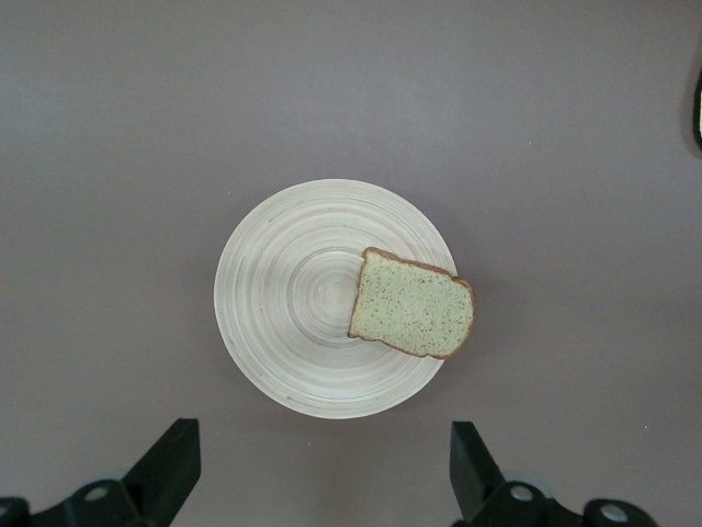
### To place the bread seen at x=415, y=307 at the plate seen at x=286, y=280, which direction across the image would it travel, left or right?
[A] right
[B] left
[B] left

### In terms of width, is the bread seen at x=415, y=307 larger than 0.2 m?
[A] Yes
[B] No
[B] No

